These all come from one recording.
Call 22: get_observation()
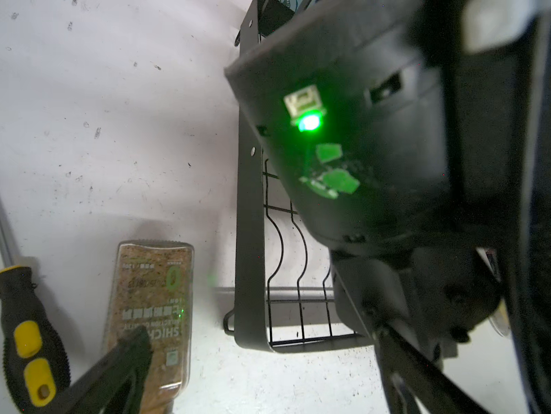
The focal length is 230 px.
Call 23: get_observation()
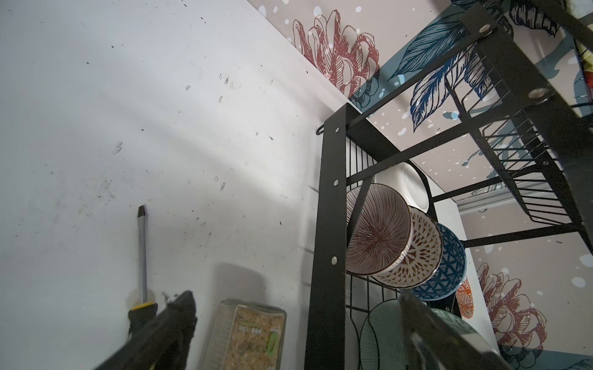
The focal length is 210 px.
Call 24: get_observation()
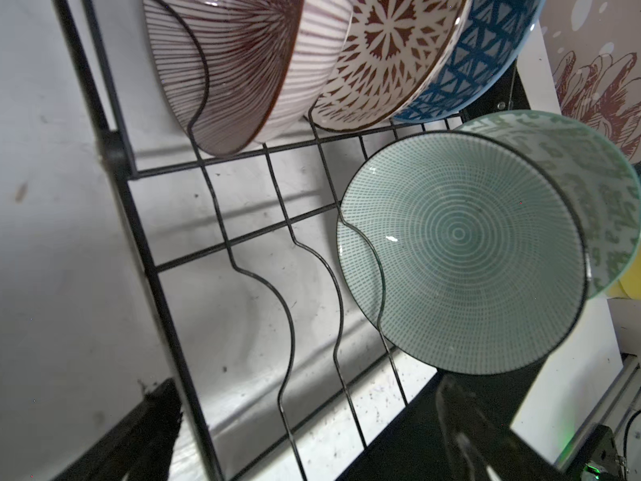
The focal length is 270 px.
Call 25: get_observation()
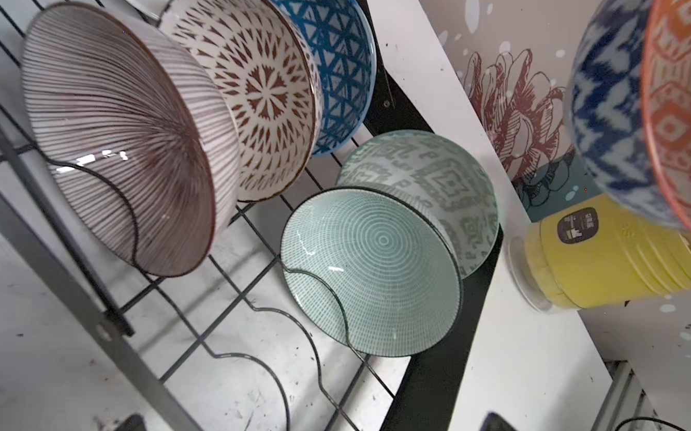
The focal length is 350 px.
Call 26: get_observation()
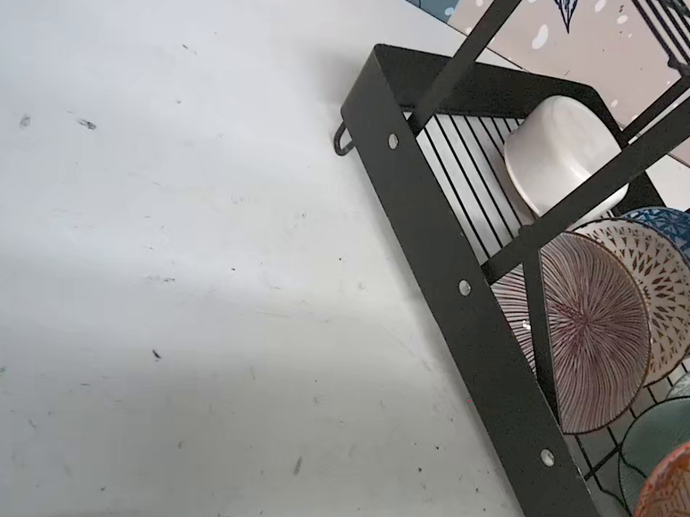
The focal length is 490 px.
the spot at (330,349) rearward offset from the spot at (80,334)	4.0cm.
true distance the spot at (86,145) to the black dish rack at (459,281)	19.9cm.
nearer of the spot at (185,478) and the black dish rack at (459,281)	The spot at (185,478).
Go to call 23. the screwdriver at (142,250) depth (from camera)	17.4cm.
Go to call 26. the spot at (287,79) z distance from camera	37.7cm.
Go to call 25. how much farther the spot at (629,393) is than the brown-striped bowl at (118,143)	34.6cm.
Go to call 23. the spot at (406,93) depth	55.1cm.
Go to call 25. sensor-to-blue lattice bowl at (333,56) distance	24.4cm.
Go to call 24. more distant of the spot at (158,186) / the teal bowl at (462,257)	The teal bowl at (462,257).
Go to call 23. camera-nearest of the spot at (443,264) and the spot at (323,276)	The spot at (323,276).
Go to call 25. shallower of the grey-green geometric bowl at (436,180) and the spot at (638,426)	The grey-green geometric bowl at (436,180).
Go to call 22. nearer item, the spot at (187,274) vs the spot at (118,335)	The spot at (118,335).
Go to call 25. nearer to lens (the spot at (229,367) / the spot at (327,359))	The spot at (229,367).
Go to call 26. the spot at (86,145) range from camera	29.0cm.
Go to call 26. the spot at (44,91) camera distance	29.6cm.
